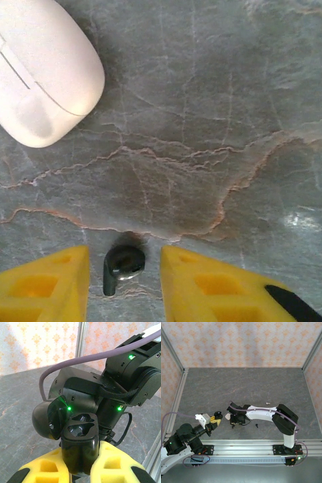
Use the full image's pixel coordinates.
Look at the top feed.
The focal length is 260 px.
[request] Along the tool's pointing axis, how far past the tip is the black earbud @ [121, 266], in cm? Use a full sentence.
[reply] Along the tool axis, the black earbud @ [121, 266] sits beyond the tool tip by 0.9 centimetres.
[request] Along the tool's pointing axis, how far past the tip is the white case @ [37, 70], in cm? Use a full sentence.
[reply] Along the tool axis, the white case @ [37, 70] sits beyond the tool tip by 1.6 centimetres.
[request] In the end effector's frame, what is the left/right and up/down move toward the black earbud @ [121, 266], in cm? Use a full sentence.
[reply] To center the black earbud @ [121, 266] on the tool axis, the gripper moves 0.1 centimetres to the left and 1.4 centimetres down.
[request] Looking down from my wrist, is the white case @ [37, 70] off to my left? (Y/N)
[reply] Y
